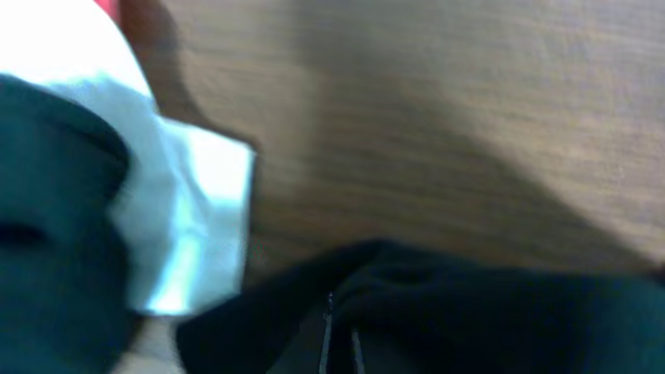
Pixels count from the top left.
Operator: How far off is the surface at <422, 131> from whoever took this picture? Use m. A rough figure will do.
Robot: 0.12m.
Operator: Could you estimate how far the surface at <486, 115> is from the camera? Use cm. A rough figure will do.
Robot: Maybe 12cm.
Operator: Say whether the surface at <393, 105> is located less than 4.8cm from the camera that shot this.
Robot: no
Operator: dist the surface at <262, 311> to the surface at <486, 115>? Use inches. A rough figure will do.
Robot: 4in or so.
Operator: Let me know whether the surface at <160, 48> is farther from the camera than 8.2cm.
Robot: yes
